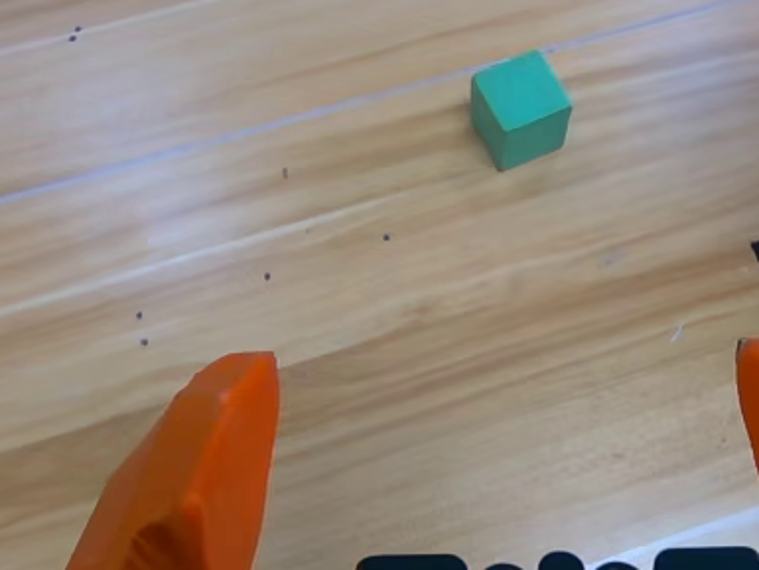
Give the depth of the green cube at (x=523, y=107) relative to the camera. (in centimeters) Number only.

40.5

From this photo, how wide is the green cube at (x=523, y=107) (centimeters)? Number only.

5.2

